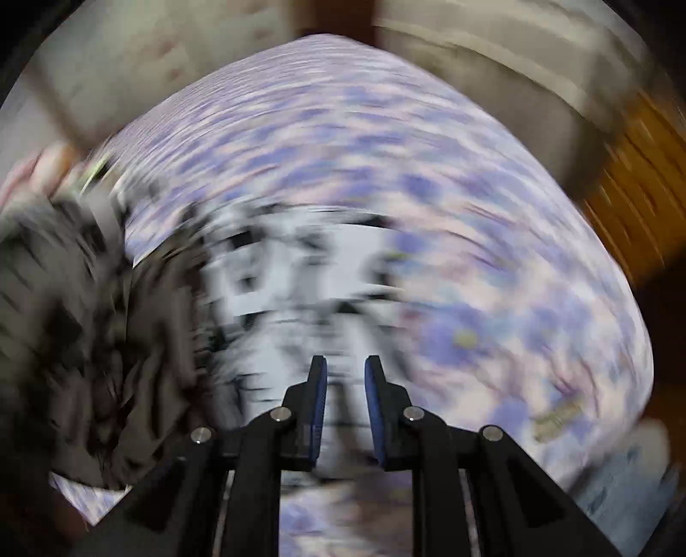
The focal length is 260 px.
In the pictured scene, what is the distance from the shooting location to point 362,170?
26.9 cm

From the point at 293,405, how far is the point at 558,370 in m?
0.202

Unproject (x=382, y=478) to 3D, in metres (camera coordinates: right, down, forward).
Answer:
(0.027, 0.133, 0.156)

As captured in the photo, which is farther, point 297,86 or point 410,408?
point 297,86

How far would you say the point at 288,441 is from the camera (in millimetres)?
68

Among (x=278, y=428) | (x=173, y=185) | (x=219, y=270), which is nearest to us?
(x=278, y=428)

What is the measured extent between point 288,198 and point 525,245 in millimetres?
248

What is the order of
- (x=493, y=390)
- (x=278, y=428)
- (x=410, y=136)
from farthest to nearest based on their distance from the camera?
(x=410, y=136) > (x=493, y=390) > (x=278, y=428)

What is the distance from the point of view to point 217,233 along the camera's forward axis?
0.253 m

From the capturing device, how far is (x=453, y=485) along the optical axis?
4.7 centimetres

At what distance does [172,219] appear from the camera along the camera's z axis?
0.317 metres

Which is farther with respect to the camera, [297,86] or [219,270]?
[297,86]

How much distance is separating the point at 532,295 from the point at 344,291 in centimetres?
15.9

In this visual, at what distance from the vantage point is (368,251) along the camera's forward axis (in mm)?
225

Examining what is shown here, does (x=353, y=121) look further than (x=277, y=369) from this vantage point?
Yes

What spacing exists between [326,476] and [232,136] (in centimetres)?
49.9

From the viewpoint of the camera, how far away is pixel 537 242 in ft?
0.647

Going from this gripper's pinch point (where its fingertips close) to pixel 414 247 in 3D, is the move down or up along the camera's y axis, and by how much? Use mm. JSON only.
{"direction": "up", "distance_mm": 78}

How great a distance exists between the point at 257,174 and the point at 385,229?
19.9 centimetres

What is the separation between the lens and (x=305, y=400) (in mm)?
85

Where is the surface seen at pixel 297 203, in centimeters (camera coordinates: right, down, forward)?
(-5.0, -9.7, 26.3)

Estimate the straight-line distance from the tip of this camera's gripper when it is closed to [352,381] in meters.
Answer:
0.056

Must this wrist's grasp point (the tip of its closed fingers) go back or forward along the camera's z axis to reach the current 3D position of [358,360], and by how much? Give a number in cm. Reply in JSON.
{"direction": "forward", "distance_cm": 5.5}

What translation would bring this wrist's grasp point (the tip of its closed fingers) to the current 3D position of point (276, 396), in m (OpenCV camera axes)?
(-0.052, 0.038, 0.049)

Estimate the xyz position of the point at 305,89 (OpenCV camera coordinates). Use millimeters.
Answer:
(-81, -421, 410)

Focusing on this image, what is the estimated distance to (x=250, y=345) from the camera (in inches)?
7.83

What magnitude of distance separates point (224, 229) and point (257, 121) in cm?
27.2
